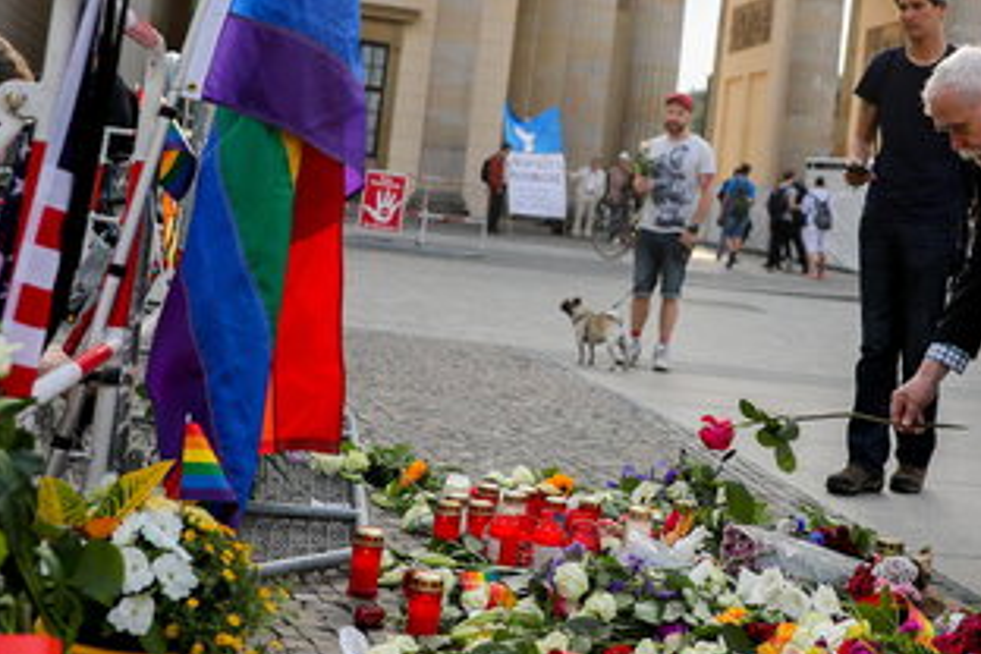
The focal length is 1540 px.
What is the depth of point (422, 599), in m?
3.803
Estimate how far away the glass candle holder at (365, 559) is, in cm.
411.7
